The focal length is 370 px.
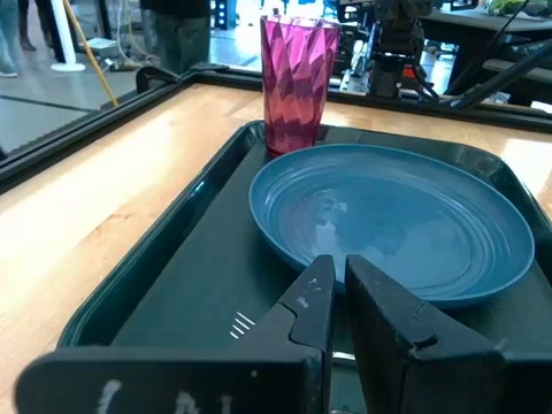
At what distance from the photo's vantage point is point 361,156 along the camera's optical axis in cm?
44.9

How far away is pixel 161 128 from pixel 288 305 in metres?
0.522

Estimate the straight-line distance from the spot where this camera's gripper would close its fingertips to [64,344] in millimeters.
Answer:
192

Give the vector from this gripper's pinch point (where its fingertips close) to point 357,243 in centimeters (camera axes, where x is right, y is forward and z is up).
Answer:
(5.7, 23.4, -1.4)

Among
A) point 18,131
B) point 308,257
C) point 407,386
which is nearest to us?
point 407,386

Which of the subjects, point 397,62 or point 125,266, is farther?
point 397,62

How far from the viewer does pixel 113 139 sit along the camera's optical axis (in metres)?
0.508

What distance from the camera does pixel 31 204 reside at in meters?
0.378

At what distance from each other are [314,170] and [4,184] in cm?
31.8

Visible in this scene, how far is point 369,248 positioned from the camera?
0.337m

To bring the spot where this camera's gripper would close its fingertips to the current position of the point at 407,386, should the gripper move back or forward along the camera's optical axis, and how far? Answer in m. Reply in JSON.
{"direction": "back", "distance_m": 0.050}

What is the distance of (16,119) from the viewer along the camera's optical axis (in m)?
2.629

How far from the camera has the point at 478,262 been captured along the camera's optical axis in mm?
316

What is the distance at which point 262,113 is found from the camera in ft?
2.099

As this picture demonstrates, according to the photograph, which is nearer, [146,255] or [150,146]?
[146,255]

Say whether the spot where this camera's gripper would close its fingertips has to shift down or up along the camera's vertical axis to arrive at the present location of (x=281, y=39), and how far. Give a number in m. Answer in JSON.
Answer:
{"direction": "up", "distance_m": 0.202}

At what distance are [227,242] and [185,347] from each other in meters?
0.115

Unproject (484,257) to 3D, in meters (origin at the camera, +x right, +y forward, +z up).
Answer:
(0.190, 0.322, -0.045)

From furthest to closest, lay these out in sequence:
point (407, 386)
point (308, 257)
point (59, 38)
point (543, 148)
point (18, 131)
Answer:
point (59, 38)
point (18, 131)
point (543, 148)
point (308, 257)
point (407, 386)

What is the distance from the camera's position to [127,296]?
27.0cm

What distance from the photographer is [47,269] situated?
1.011 ft

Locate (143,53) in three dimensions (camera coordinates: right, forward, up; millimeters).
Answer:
(-1439, 4184, 1677)

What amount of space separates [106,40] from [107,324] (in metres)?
4.634

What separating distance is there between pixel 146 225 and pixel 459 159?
41.5 centimetres

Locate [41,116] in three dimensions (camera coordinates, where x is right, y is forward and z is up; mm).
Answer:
(-1616, 2704, 627)

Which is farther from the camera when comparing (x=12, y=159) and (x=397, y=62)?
(x=397, y=62)

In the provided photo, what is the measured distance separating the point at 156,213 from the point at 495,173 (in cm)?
41.9
